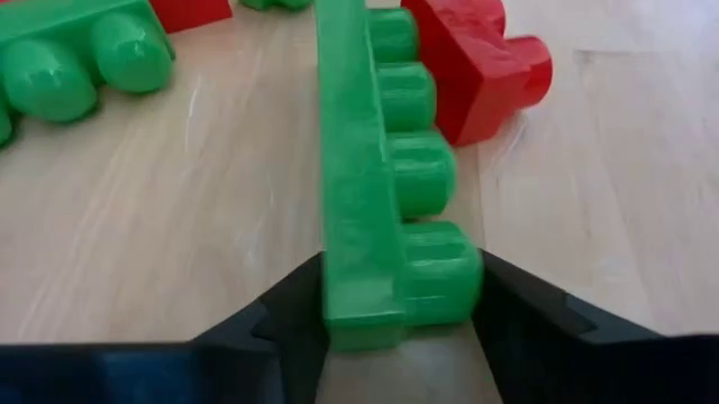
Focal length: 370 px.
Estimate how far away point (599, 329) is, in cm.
6.2
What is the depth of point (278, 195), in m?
0.133
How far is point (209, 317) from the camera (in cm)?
11.1
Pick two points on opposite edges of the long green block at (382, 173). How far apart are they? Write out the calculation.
True span ≈ 3.8 cm
Edges: (322, 175), (455, 171)
Apparent span = √((455 − 322)² + (175 − 171)²) = 133 px
